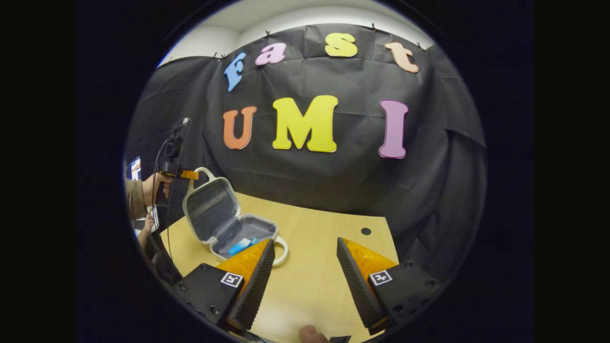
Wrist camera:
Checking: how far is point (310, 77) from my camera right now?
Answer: 0.609 m
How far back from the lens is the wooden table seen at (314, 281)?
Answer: 0.430 m
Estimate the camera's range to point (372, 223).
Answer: 0.734 m
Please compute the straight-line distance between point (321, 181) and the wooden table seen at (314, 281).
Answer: 0.552 m
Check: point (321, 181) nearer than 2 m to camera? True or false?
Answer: true
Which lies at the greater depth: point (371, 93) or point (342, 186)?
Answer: point (342, 186)
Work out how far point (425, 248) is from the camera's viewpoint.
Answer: 0.728 m
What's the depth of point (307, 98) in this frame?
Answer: 0.664 m
